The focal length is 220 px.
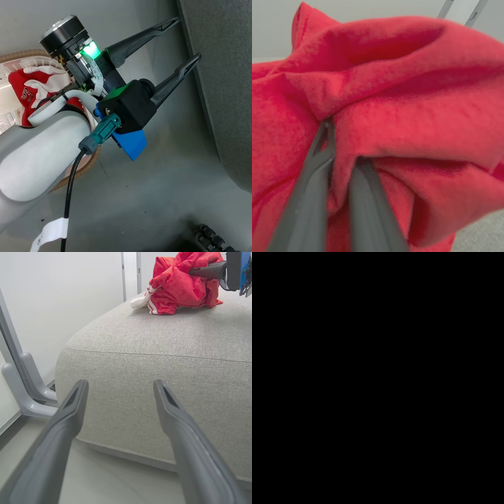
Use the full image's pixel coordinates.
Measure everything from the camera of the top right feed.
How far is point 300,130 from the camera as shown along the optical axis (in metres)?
0.088

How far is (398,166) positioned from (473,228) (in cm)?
12.0

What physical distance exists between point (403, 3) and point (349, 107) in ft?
2.849

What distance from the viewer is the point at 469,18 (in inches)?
40.79

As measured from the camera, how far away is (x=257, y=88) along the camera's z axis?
3.37 inches

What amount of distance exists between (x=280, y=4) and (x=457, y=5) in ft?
2.804

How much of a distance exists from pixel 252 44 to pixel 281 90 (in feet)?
1.813

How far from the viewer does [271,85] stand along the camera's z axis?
8.6 centimetres

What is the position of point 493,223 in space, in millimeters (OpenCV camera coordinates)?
(85, 73, 182)

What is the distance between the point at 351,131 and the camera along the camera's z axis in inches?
3.06

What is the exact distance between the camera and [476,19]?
1029 mm

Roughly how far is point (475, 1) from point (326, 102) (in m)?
1.151

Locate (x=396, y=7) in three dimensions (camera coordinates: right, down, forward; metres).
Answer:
(0.069, -0.441, 0.804)

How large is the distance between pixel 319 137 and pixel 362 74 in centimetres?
3.0

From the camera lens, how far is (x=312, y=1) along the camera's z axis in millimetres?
551

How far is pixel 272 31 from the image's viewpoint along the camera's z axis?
1.734 feet

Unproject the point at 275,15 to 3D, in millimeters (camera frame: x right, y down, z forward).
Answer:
(-260, -284, 506)

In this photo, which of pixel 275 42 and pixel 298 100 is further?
pixel 275 42

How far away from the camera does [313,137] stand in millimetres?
85
